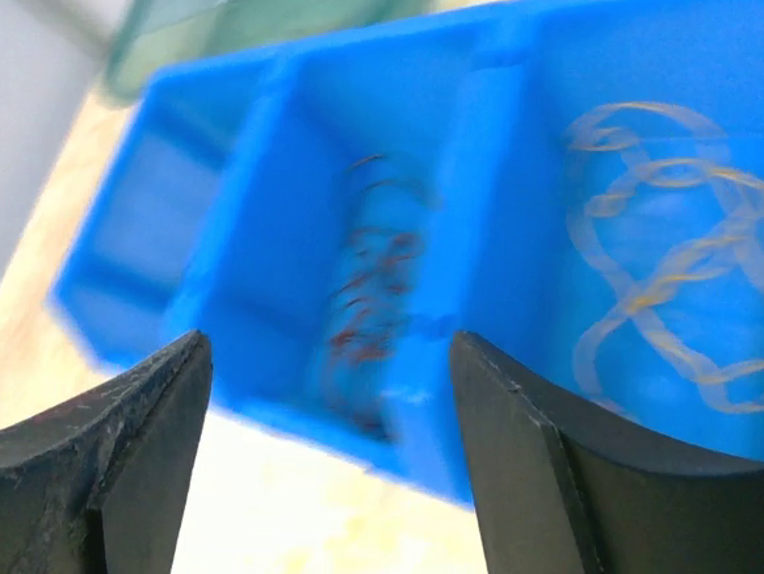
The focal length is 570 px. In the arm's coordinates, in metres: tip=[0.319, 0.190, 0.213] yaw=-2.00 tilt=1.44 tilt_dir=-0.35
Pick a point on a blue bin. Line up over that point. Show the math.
Blue bin: at (578, 172)
Going straight down, the gripper lands at: (537, 469)
Error right in the picture: about 0.058 m
Error up in the picture: about 0.160 m
Picture right, in the arm's axes = (cos(yaw), sin(yaw)) = (cos(-2.00), sin(-2.00)) = (-0.416, -0.909)
Picture up, in the arm's axes = (-sin(yaw), cos(yaw)) = (0.909, -0.416)
Move = error right * picture right + error up * picture up = 0.058 * (-0.416, -0.909) + 0.160 * (0.909, -0.416) = (0.121, -0.119) m
Goal = tip + move = (0.319, 0.190) + (0.121, -0.119) = (0.440, 0.071) m
Distance to move = sqrt(0.121^2 + (-0.119)^2) = 0.170 m
Lined up to begin with (within 0.02 m)? 0.170 >= 0.02, so no
